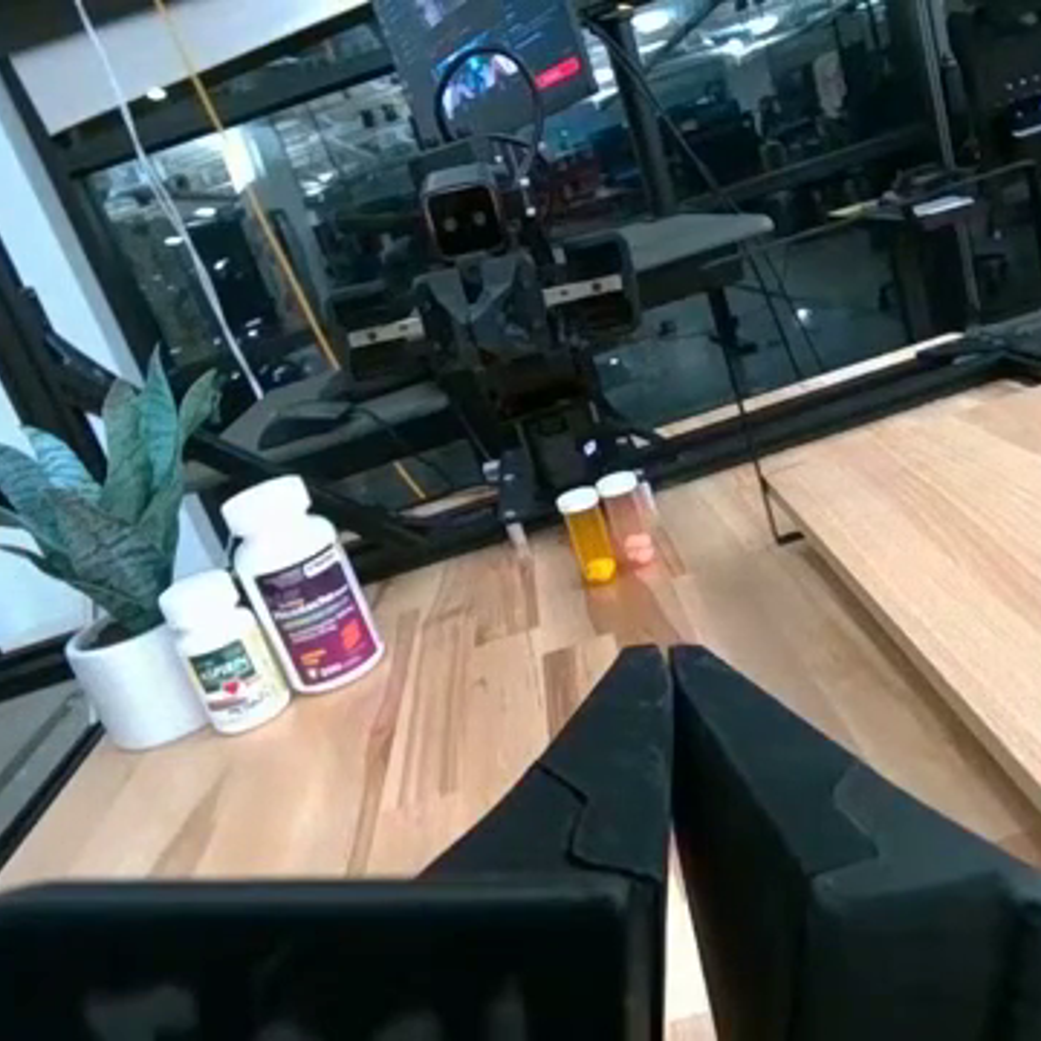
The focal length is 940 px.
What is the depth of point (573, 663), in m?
0.533
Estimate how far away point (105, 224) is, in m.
3.296
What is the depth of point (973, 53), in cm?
214.8
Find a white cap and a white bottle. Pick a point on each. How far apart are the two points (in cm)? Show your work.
White cap: at (276, 501), depth ≈ 56.8 cm
White bottle: at (296, 576), depth ≈ 56.5 cm
Gap in the image plane ≈ 4.7 cm
Depth gap = 56.8 - 56.5 = 0.3 cm
Total distance = √(gap in the image plane² + depth gap²) = √(4.7² + 0.3²) = 4.7 cm
